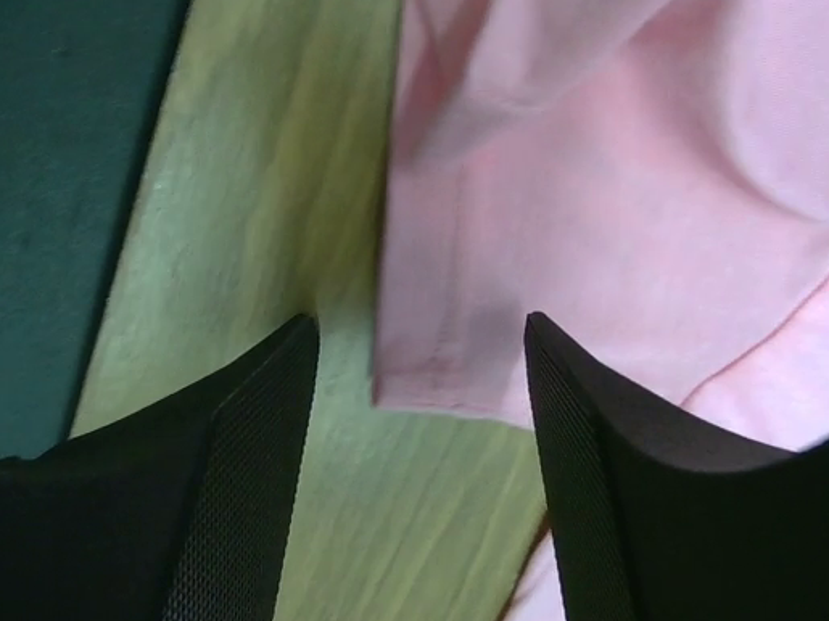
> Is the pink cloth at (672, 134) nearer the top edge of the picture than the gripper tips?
yes
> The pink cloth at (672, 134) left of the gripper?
no
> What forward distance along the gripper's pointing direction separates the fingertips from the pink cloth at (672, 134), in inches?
1.3
